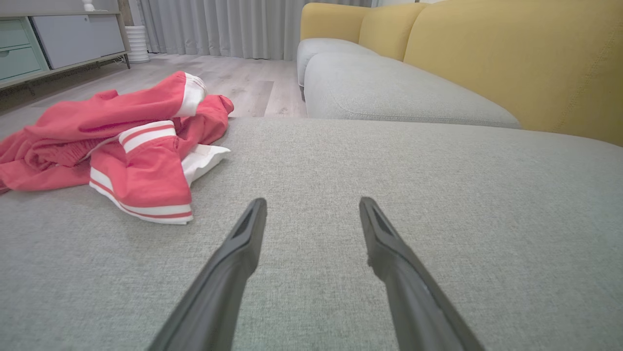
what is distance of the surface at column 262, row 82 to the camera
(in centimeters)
Maybe 218.6 cm.
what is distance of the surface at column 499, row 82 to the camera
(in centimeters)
Maybe 79.0 cm.
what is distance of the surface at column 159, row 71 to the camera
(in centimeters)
Maybe 229.5 cm.
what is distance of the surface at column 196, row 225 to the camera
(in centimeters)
Maybe 18.8 cm.
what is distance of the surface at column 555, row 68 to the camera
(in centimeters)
Maybe 61.4 cm.
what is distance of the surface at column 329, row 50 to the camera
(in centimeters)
Maybe 152.8 cm.
